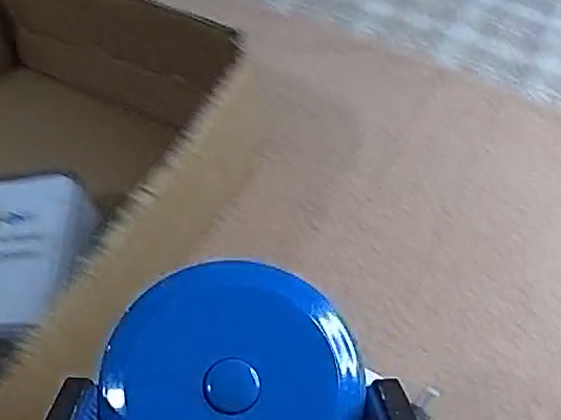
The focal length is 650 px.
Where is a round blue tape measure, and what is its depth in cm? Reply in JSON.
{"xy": [228, 377], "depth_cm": 11.4}
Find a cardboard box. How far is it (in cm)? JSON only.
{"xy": [123, 92], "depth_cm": 30.1}
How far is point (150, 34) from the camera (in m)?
0.264
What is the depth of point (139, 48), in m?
0.275
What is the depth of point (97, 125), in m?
0.301
